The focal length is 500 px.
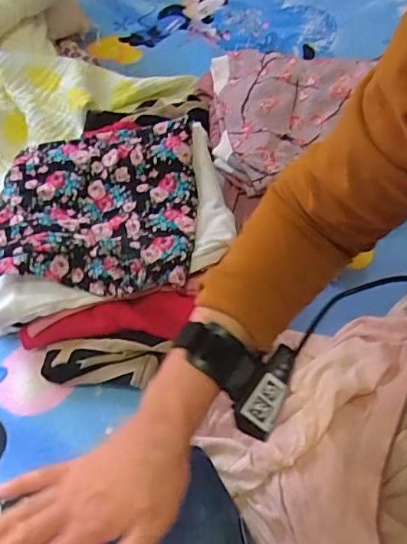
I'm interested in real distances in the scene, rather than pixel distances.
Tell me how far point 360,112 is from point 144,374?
34.8 centimetres

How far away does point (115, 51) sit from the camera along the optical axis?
3.261 ft

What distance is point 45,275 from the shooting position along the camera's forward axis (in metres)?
0.548

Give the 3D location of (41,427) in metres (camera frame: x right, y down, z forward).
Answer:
(-0.174, 0.166, 0.550)

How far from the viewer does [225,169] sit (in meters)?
0.690

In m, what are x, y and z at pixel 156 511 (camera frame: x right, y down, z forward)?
(-0.031, 0.157, 0.341)

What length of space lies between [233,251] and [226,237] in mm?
163

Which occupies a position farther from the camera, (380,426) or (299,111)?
(299,111)

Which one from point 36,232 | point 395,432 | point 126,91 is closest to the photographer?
point 395,432

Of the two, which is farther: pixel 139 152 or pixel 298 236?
pixel 139 152

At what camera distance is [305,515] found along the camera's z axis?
44.3 cm

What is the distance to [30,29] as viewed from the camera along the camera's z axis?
86.6cm

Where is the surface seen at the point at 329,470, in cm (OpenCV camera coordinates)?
(11.2, 17.6, 45.8)

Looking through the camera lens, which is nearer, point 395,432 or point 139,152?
point 395,432

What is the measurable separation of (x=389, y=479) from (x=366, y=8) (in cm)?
89.1

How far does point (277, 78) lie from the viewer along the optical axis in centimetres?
70.3

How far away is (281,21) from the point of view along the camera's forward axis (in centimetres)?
100.5

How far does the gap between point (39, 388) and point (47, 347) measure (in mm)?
46

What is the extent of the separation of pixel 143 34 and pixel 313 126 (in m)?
0.537

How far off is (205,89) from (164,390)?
1.793 ft

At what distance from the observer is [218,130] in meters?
0.730

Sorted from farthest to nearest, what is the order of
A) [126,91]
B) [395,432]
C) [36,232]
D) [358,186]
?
[126,91]
[36,232]
[395,432]
[358,186]

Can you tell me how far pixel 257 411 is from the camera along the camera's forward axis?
1.240ft
